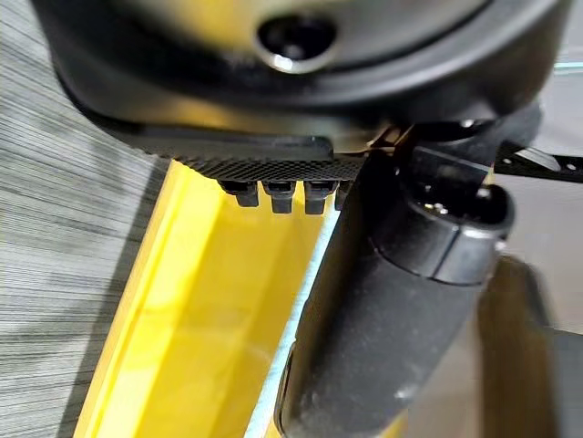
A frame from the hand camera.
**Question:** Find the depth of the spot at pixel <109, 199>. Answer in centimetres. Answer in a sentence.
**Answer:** In camera coordinates, the spot at pixel <109, 199> has a depth of 58.1 cm.

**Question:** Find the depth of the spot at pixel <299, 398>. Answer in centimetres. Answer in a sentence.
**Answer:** In camera coordinates, the spot at pixel <299, 398> has a depth of 9.5 cm.

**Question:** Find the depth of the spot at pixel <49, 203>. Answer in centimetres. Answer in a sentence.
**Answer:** In camera coordinates, the spot at pixel <49, 203> has a depth of 50.8 cm.

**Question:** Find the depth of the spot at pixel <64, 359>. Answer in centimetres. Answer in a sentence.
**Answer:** In camera coordinates, the spot at pixel <64, 359> has a depth of 58.6 cm.

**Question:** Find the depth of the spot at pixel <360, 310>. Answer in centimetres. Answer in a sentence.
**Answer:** In camera coordinates, the spot at pixel <360, 310> has a depth of 7.4 cm.

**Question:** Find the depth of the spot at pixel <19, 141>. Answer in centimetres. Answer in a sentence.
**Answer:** In camera coordinates, the spot at pixel <19, 141> has a depth of 45.4 cm.

